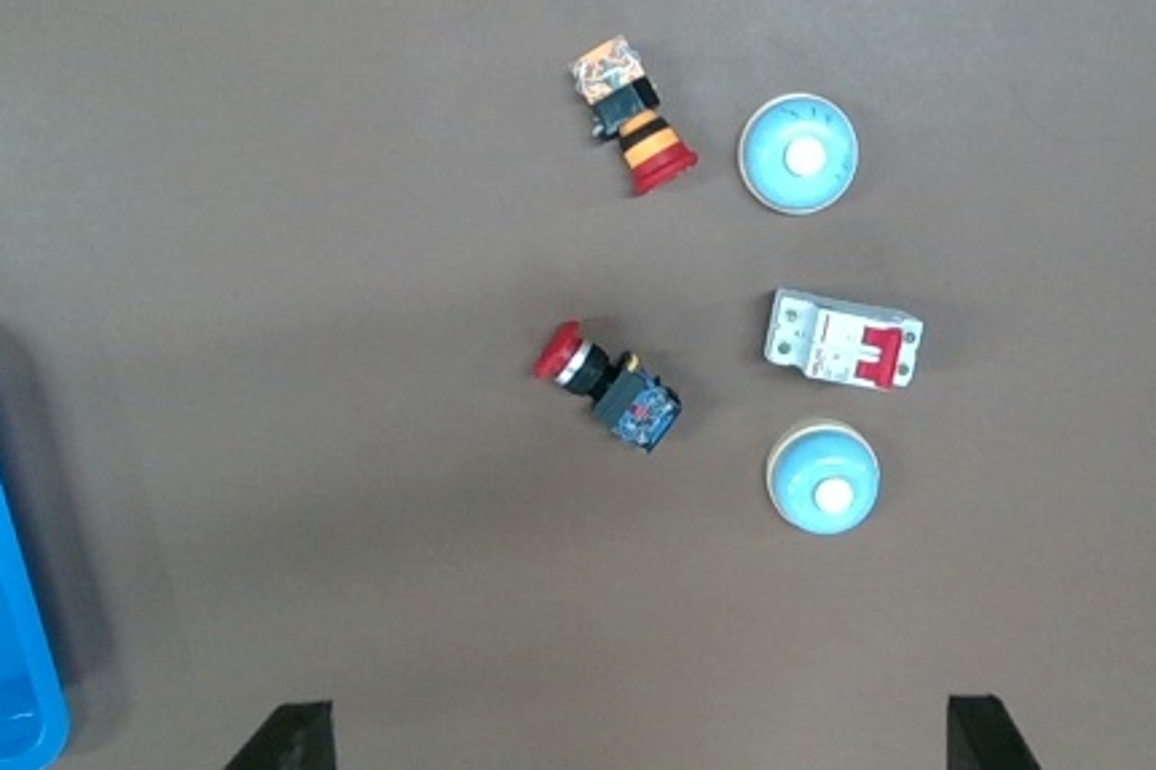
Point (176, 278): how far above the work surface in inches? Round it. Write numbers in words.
zero inches
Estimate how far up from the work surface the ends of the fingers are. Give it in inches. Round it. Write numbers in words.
seventeen inches
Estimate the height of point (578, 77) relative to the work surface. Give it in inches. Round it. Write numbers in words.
one inch
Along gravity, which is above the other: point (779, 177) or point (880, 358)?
point (880, 358)
